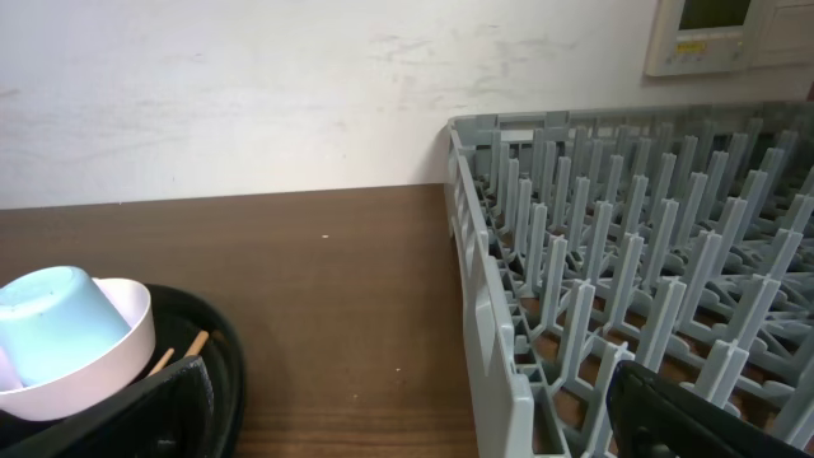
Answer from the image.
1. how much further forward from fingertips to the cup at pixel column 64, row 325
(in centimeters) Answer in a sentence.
In the gripper's forward direction, the gap from the tips to the cup at pixel column 64, row 325 measures 15.7 centimeters.
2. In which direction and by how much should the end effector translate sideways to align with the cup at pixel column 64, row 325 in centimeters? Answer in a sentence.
To line the gripper up with the cup at pixel column 64, row 325, it needs to move 23.7 centimeters to the left.
